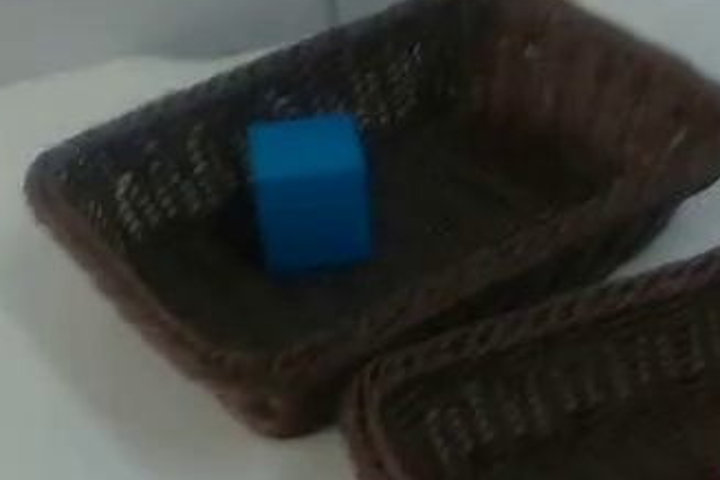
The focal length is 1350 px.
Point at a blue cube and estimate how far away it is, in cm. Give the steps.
Location: (307, 161)
Opposite edges: (302, 119), (319, 267)
Size in the image = sqrt((319 - 302)^2 + (267 - 119)^2) = 149 px
True size: about 6.7 cm
Depth = focal length * true size / size in the image = 1350 * 6.7 / 149 = 60.7 cm
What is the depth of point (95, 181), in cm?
61.5
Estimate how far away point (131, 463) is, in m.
0.563
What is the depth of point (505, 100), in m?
0.686
